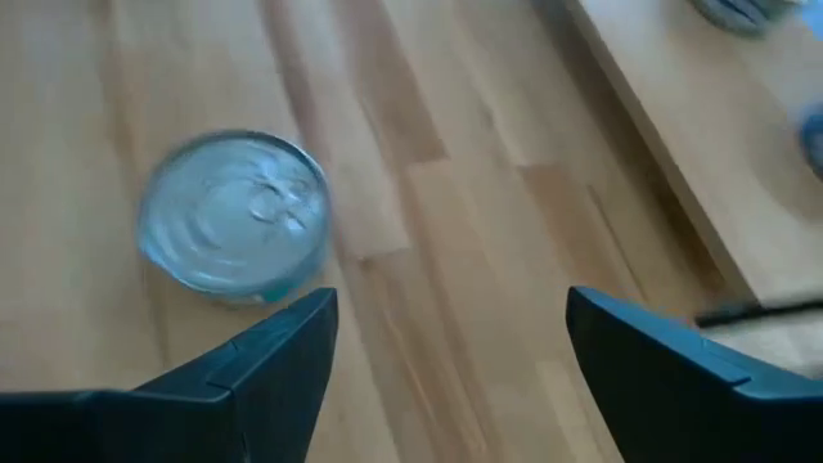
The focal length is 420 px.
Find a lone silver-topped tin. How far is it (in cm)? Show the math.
Pixel: (232, 211)
Edge pixels: (140, 201), (330, 228)
Span in the image = √((330 - 140)² + (228 - 201)²) = 192 px
True span ≈ 8.7 cm
Distance = focal length × true span / span in the image = 420 × 8.7 / 192 = 19.0 cm
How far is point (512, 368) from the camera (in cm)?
23.1
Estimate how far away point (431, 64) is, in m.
0.30
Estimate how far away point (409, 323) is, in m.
0.23
